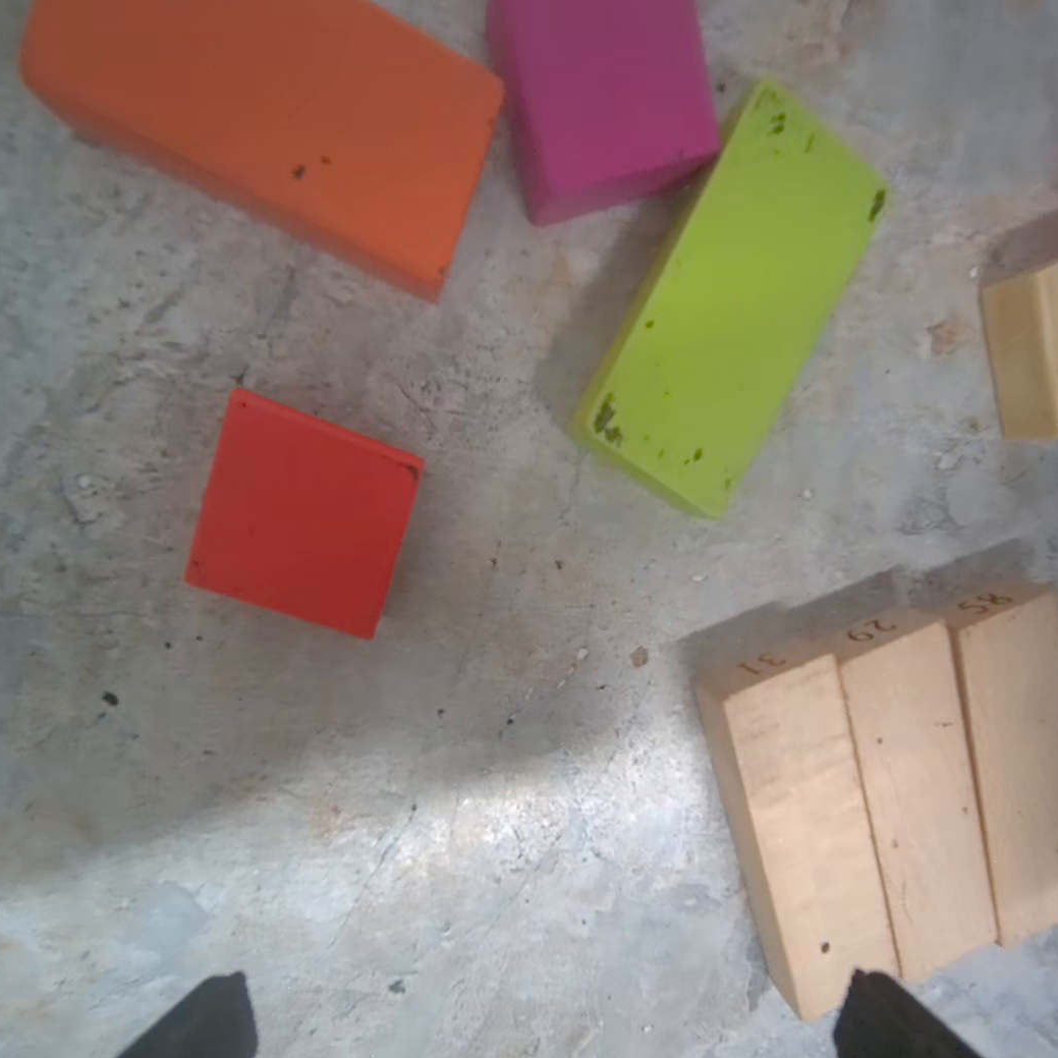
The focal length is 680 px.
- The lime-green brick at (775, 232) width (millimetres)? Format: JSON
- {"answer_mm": 31}
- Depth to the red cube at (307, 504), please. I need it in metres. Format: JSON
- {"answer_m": 0.108}
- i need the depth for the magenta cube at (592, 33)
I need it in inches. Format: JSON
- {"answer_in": 4.0}
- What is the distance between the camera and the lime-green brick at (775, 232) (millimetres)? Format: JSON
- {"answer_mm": 114}
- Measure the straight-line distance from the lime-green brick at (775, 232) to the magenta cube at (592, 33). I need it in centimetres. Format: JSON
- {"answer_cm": 4.0}
